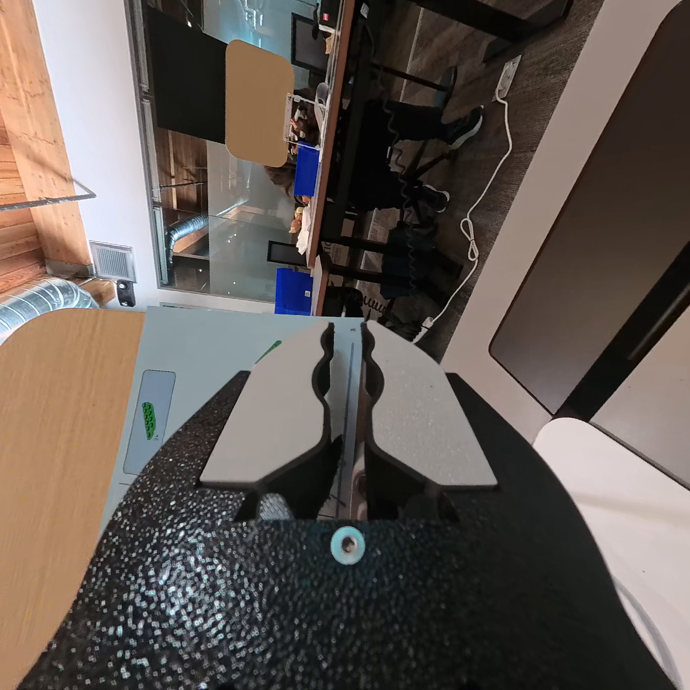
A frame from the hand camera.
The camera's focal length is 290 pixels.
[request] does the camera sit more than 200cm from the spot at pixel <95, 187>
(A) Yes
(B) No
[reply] A
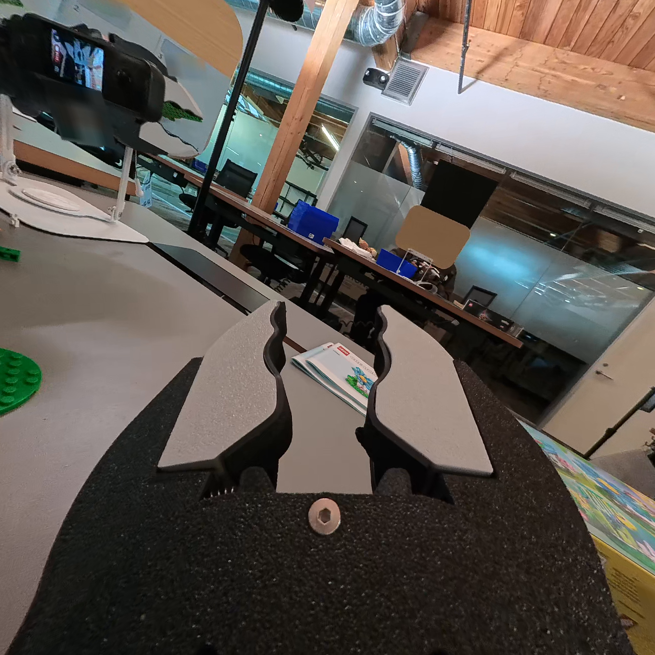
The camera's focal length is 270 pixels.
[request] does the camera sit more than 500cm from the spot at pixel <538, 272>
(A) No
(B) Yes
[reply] A
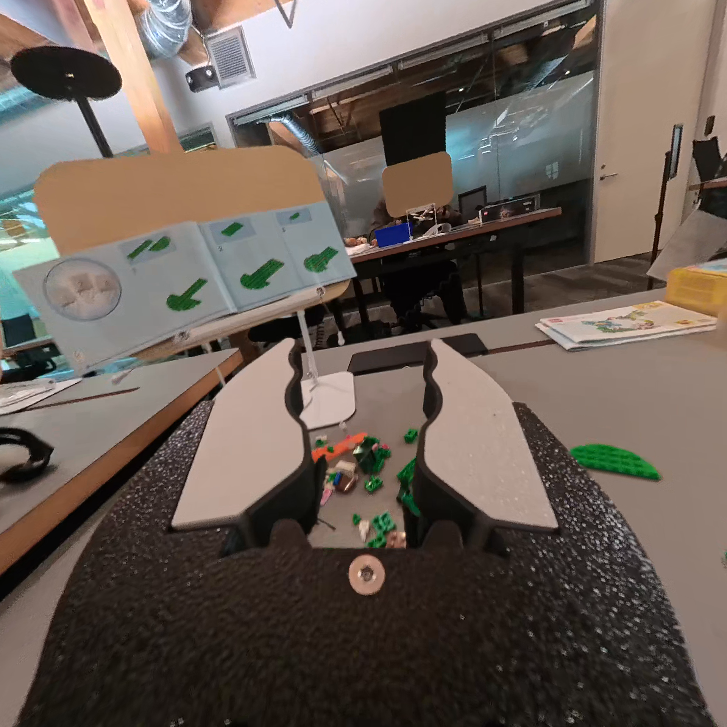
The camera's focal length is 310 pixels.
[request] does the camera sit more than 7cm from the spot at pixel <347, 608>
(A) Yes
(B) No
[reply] B
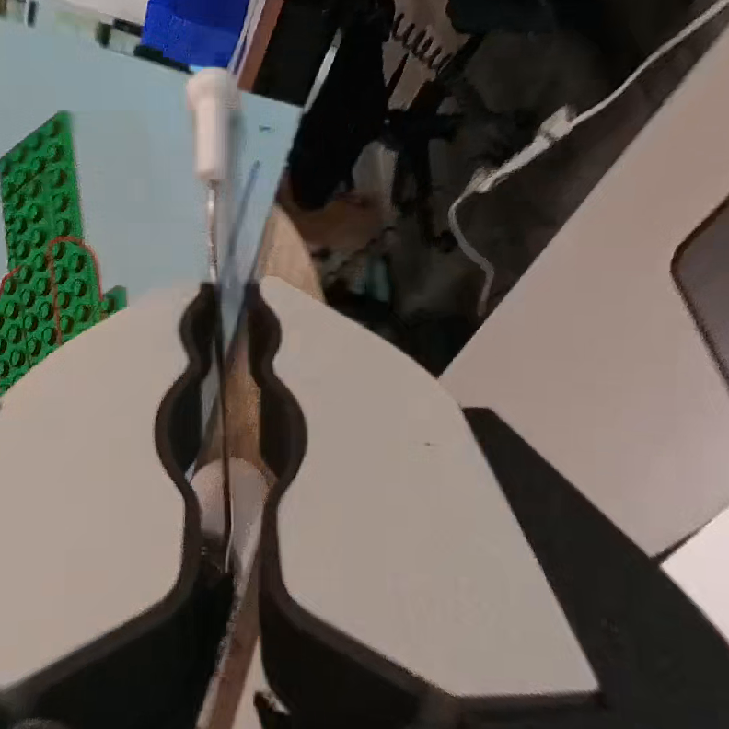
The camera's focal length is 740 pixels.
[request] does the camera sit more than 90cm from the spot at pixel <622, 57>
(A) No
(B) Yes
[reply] B
